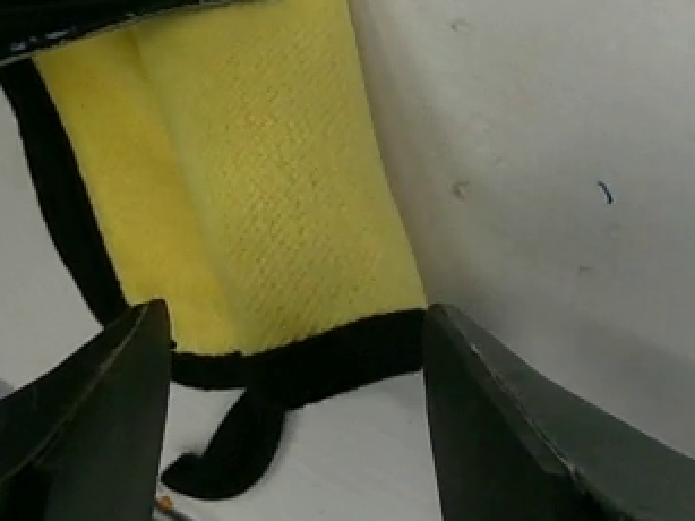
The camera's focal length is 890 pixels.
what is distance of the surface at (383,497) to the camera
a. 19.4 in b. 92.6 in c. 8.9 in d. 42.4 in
c. 8.9 in
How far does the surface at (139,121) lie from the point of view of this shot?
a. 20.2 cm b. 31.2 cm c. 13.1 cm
a. 20.2 cm
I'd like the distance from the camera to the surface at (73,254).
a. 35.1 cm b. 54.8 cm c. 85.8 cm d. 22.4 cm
d. 22.4 cm
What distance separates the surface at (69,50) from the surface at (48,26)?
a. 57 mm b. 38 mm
b. 38 mm
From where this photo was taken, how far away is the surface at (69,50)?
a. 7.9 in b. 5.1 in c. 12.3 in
a. 7.9 in
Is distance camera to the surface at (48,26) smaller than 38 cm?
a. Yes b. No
a. Yes
